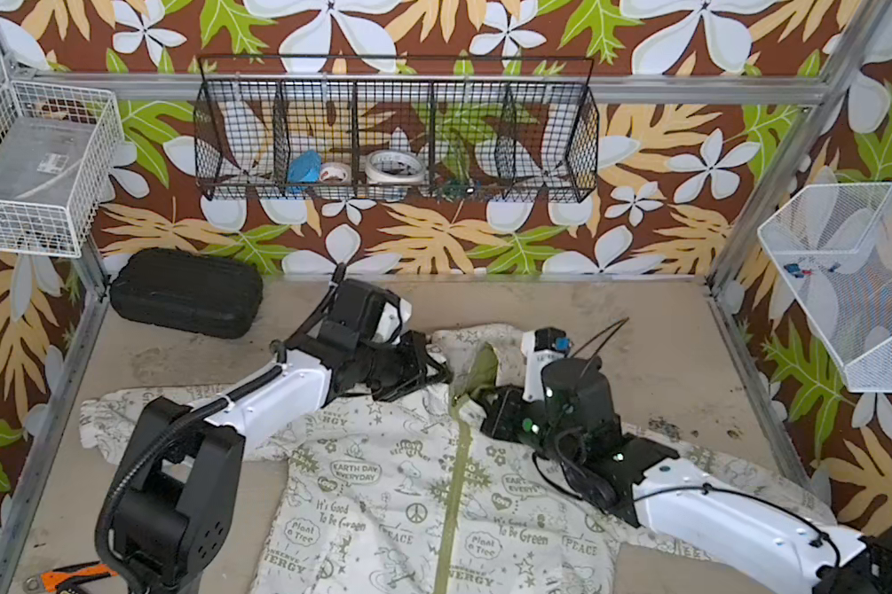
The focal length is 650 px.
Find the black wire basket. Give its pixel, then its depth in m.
(526, 128), 0.994 m
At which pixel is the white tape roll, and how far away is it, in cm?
(382, 166), 100.1 cm
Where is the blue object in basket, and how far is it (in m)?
(304, 168), 0.946 m
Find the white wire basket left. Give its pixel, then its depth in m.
(28, 166), 0.880 m
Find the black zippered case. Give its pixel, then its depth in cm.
(216, 297), 113.5 cm
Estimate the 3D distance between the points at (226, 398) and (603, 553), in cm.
59.2
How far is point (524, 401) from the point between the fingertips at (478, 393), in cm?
10.3
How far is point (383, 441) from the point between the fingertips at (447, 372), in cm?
15.7
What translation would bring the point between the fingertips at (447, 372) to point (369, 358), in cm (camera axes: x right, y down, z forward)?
-11.1, -2.3, -11.5
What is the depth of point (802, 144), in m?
1.02
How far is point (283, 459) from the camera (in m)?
0.97
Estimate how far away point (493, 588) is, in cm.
86.3
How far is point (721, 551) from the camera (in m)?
0.55
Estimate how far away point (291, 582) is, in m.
0.87
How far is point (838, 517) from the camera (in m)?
0.93
